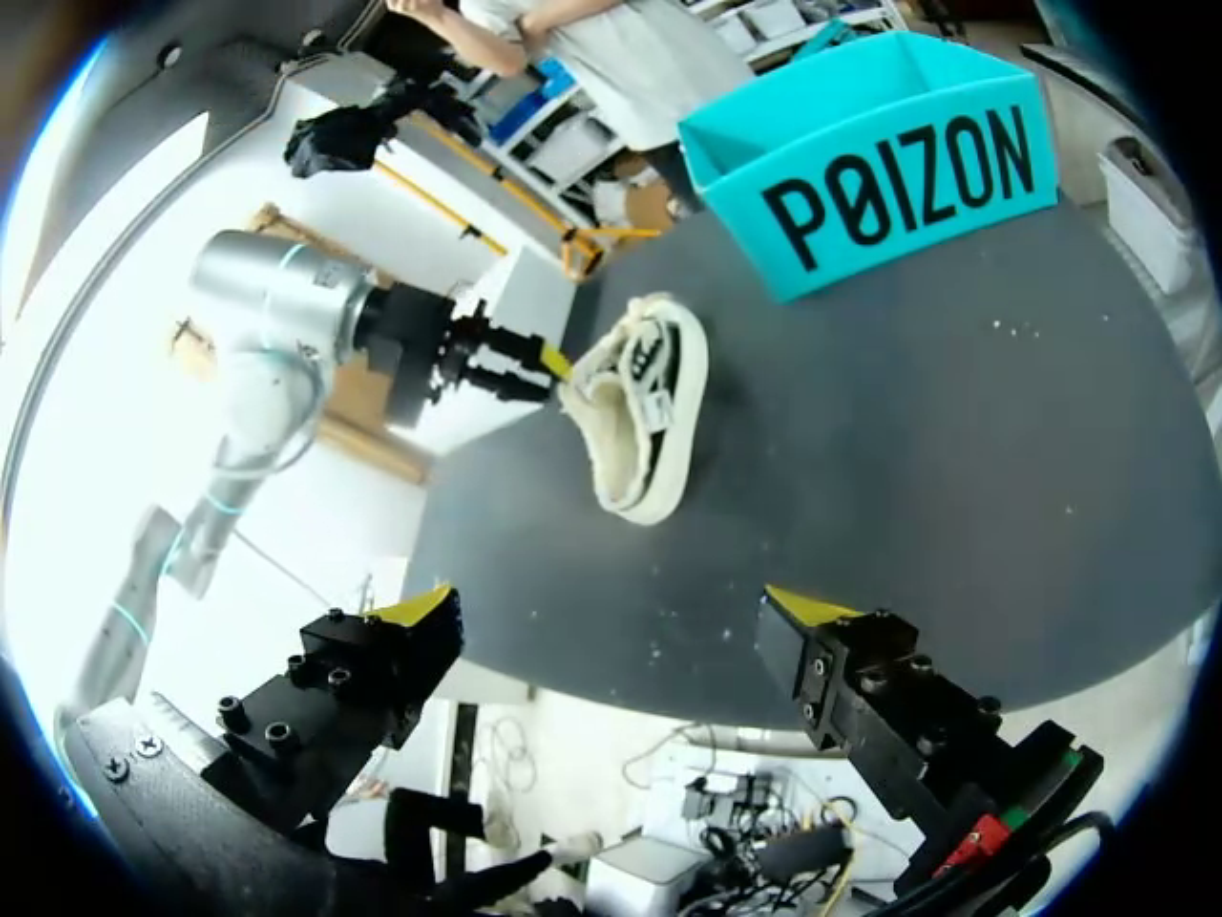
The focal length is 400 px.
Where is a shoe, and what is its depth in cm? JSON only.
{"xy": [642, 411], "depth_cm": 35.0}
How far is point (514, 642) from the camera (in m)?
0.437
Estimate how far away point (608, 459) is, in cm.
38.1
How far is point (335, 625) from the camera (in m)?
0.069
